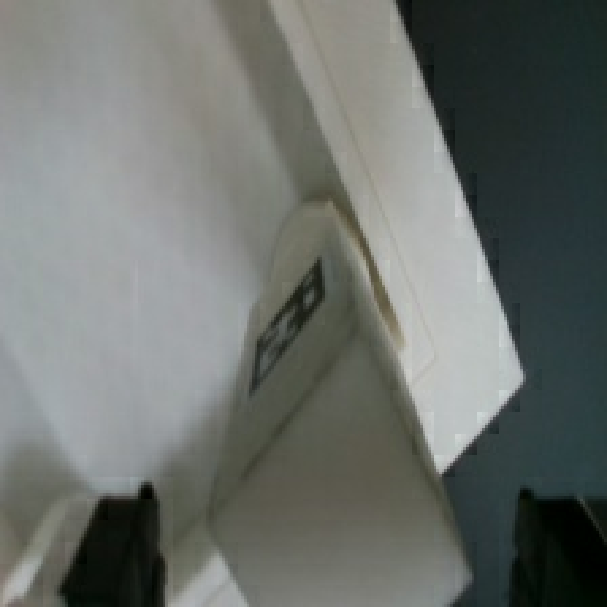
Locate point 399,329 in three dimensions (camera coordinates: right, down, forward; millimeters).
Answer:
(28, 5, 129)

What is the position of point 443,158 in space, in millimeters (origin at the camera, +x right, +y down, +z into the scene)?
(38, -22, 121)

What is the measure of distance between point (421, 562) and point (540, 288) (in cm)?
11.3

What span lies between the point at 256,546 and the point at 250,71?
98mm

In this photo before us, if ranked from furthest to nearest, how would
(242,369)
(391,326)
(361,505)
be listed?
(391,326)
(242,369)
(361,505)

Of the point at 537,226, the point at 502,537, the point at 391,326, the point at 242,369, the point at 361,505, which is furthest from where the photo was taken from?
the point at 502,537

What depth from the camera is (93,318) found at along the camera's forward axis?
157 millimetres

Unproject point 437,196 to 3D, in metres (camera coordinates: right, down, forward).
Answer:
(0.037, -0.016, 0.123)

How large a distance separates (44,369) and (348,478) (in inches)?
5.49

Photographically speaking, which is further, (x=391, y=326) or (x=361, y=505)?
(x=391, y=326)

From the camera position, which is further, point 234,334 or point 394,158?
point 234,334

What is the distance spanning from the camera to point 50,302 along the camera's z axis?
0.510ft

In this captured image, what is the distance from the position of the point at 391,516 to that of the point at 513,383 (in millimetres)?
82

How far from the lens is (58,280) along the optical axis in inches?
6.07

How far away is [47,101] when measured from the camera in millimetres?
144

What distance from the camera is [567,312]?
158 mm

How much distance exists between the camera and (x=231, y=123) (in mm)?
145

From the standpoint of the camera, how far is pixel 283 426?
0.067 metres

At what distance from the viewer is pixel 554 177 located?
150 millimetres

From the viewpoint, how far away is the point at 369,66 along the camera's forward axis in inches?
4.59

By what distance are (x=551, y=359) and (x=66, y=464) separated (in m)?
0.187

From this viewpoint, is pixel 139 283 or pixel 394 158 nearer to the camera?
pixel 394 158

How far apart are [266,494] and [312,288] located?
0.114 feet
